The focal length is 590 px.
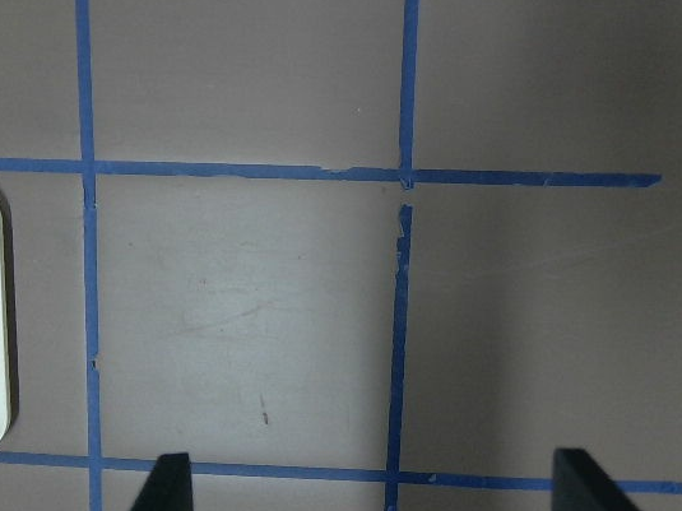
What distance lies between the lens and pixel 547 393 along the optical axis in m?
0.47

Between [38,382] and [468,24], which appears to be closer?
[468,24]

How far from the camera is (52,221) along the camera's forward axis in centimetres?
45.0

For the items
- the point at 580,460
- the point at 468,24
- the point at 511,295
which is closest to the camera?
the point at 580,460

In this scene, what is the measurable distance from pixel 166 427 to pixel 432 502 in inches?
8.81

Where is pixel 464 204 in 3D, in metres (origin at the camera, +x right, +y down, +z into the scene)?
(0.092, -0.038, 0.446)

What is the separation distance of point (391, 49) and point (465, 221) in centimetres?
13.8

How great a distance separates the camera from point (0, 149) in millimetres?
443

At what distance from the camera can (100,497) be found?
48.5 cm

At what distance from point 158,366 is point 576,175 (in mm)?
352

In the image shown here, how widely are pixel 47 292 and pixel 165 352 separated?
103mm

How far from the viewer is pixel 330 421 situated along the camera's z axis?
472 mm

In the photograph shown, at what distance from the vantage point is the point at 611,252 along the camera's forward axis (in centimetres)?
45.0

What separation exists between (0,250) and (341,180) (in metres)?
0.27

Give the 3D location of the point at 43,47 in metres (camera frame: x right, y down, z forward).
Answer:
(-0.221, -0.154, 0.431)

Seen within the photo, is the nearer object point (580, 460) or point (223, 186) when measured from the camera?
point (580, 460)

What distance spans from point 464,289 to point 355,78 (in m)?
0.18

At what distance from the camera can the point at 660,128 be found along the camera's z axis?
1.430ft

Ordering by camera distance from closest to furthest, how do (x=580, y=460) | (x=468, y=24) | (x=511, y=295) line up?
(x=580, y=460), (x=468, y=24), (x=511, y=295)

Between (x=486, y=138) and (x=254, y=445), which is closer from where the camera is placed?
(x=486, y=138)

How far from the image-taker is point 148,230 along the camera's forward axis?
0.45 metres

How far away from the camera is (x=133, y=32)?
429 millimetres

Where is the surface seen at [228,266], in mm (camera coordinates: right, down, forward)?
(-87, 9, 455)
